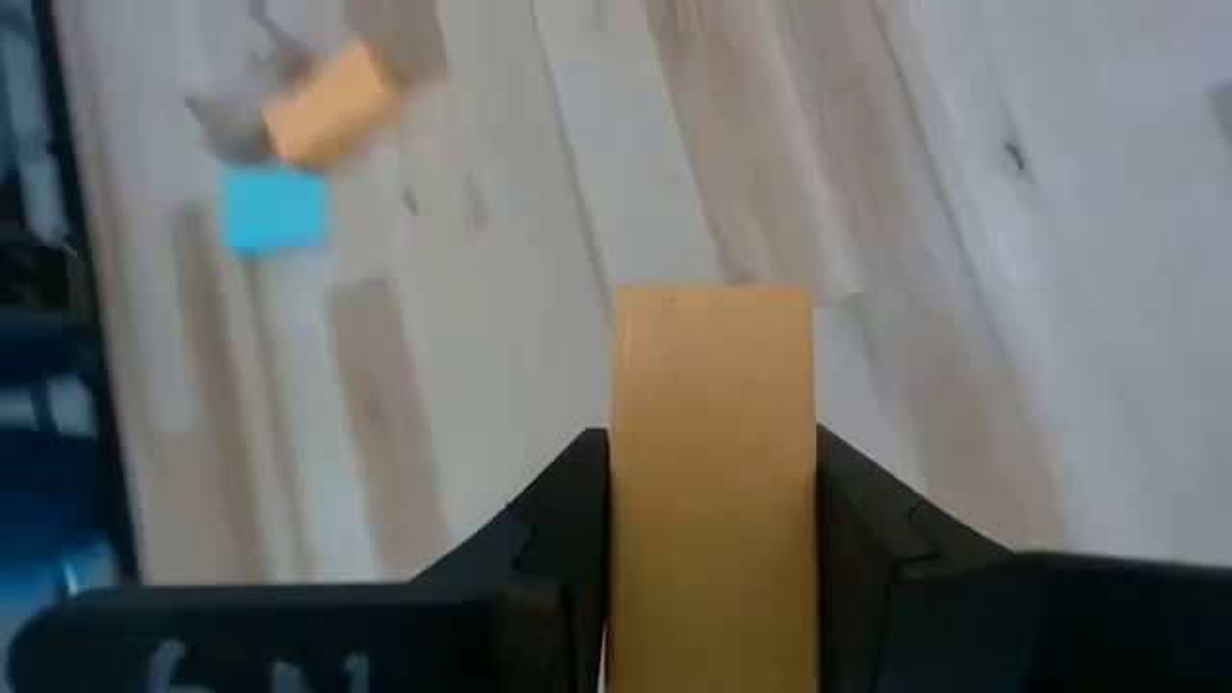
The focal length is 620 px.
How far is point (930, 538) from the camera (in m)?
0.066
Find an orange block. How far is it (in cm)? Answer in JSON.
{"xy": [322, 116], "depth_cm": 27.2}
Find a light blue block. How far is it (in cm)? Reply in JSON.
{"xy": [276, 199], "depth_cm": 27.8}
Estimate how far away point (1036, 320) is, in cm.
19.6
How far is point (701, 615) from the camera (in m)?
0.081
